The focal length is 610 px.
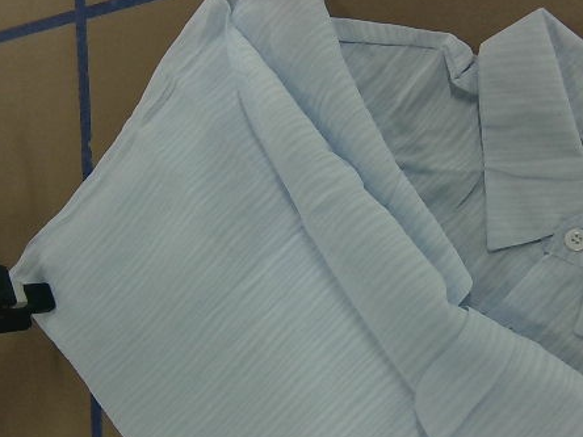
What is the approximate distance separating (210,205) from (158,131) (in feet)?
0.224

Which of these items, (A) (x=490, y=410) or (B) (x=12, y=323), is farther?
(B) (x=12, y=323)

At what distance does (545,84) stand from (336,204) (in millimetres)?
136

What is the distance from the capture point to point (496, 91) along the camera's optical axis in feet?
1.138

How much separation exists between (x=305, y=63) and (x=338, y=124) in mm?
47

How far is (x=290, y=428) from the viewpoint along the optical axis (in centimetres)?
38.7

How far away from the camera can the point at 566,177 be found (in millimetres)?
333

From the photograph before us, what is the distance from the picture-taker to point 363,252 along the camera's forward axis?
367 millimetres

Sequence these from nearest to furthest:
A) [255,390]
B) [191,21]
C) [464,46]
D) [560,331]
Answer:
[560,331] → [464,46] → [255,390] → [191,21]

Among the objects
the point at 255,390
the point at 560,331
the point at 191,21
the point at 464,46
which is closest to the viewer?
the point at 560,331

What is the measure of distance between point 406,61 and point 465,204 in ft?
0.311

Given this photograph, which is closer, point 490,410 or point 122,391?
point 490,410

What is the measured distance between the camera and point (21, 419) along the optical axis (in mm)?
473

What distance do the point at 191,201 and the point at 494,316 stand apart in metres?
0.212

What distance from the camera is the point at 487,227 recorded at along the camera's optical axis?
350mm

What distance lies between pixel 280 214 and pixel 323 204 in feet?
0.112

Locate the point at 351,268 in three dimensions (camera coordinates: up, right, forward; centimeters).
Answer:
(-3.0, 3.6, 37.0)

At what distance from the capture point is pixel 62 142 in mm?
471

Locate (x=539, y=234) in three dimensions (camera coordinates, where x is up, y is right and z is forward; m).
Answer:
(-0.009, 0.138, 0.338)

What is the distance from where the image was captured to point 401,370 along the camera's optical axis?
0.358 metres

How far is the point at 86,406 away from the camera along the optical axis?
0.451 m

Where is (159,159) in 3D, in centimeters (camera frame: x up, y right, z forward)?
(4.2, -9.4, 43.3)

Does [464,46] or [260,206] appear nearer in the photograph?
[464,46]
